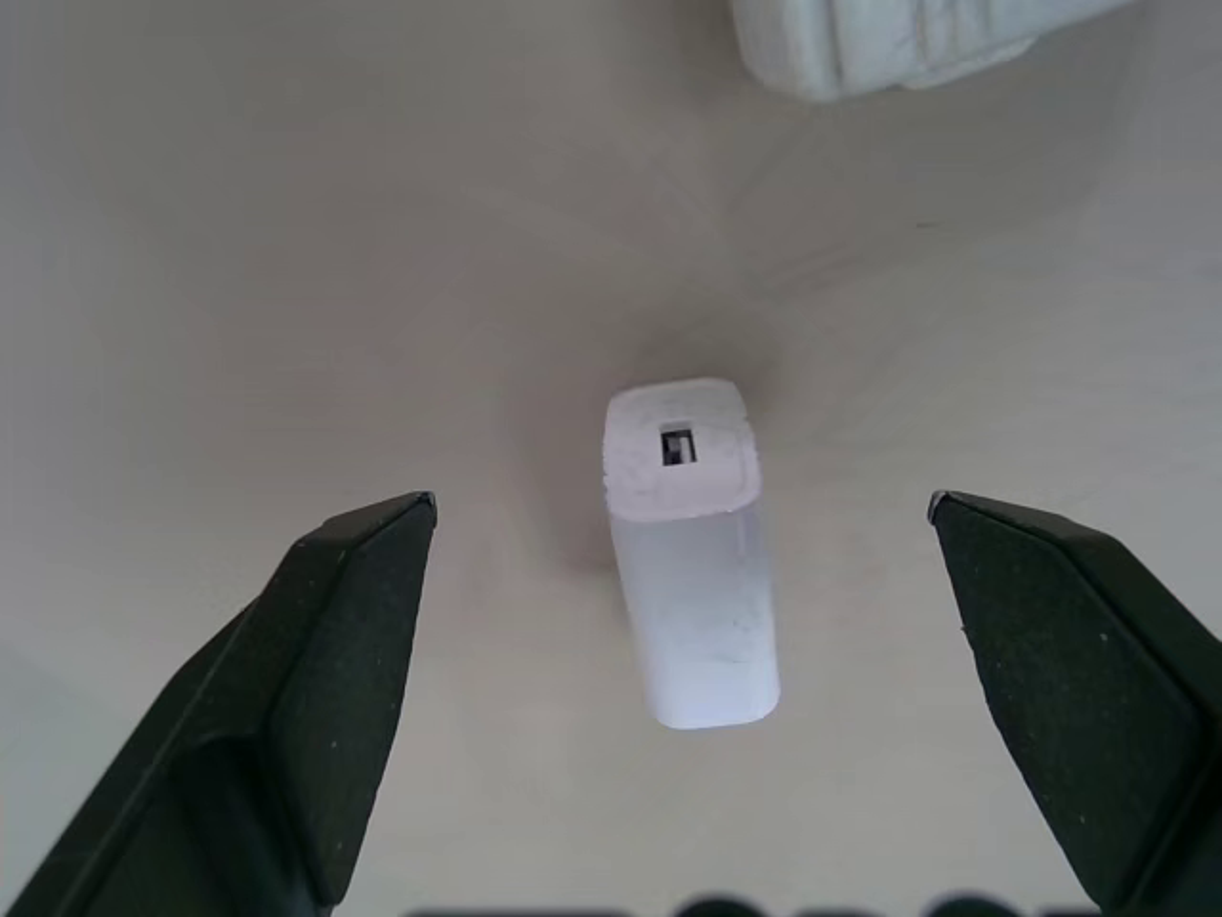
**Question:** Can I get the width of the charger?
1: 0.9 inches
2: 0.4 inches
3: 3.9 inches
4: 1.9 inches
**Answer:** 1

**Question:** The charger is how far from the camera?
1: 2.0 inches
2: 4.4 inches
3: 9.6 inches
**Answer:** 2

**Question:** How long is the charger in reality?
1: 0.5 inches
2: 5.0 inches
3: 1.1 inches
4: 2.4 inches
**Answer:** 4

